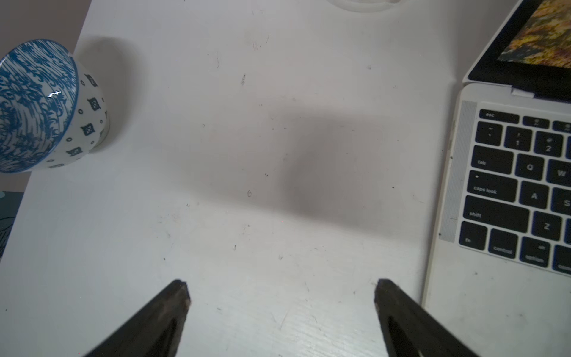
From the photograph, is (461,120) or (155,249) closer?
(461,120)

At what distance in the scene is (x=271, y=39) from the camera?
20.8 centimetres

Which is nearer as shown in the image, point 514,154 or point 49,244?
point 514,154

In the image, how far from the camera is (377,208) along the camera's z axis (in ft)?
0.551

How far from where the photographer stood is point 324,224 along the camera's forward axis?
0.174 metres

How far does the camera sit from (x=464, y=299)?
14.8cm

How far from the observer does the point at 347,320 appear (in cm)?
16.1

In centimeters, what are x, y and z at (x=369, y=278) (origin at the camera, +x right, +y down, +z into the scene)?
(7.0, 7.8, 16.2)

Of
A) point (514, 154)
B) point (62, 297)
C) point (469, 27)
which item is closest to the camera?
point (514, 154)

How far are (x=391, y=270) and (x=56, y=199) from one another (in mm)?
352

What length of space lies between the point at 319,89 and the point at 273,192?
0.101 m

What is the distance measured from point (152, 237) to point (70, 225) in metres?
0.105

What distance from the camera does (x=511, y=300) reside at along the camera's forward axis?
0.468ft

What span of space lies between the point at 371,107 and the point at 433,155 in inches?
2.46

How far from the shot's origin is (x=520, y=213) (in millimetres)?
148

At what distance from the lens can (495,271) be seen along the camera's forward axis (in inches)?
5.76

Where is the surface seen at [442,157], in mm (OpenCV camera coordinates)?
(131, -13, 164)
